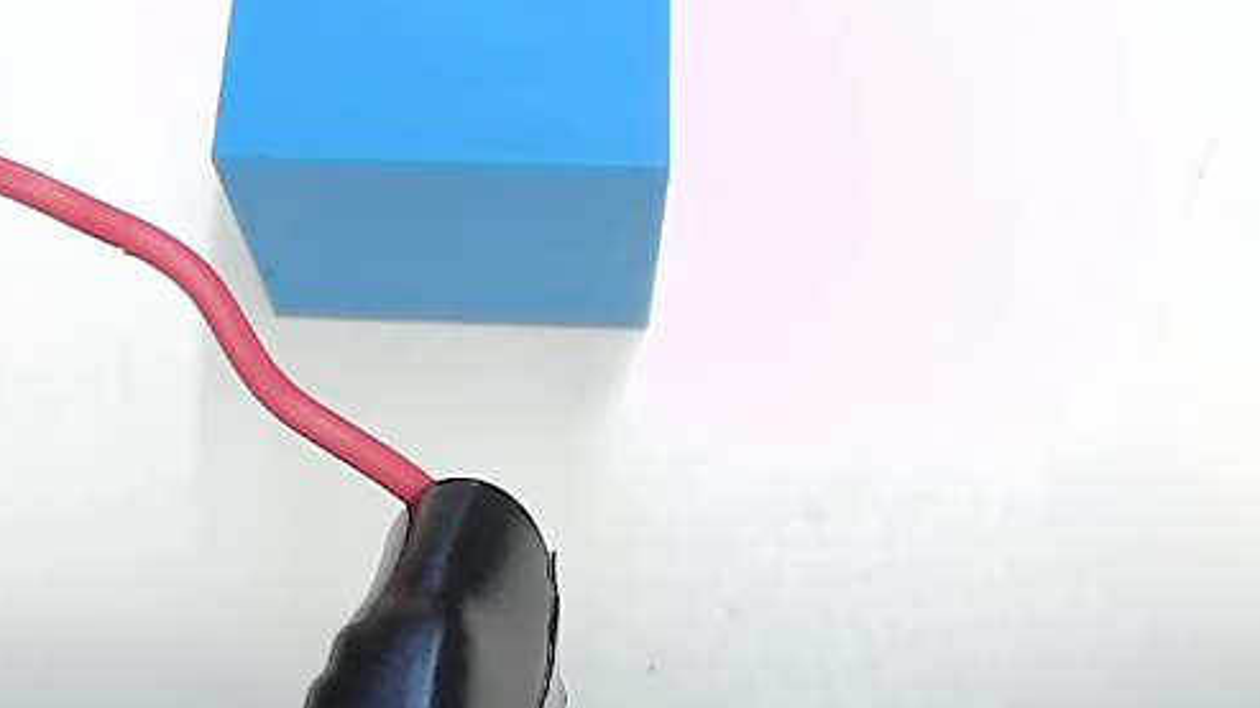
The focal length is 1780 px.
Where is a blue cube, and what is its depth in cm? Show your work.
Pixel: (440, 146)
Edge pixels: (226, 61), (668, 61)
Size in the image = 668 - 226 = 442 px
Actual size ≈ 5.2 cm
Distance = focal length · actual size / size in the image = 1780 · 5.2 / 442 = 20.9 cm
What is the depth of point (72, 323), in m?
0.25
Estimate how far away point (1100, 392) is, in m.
0.25
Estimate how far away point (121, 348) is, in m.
0.24
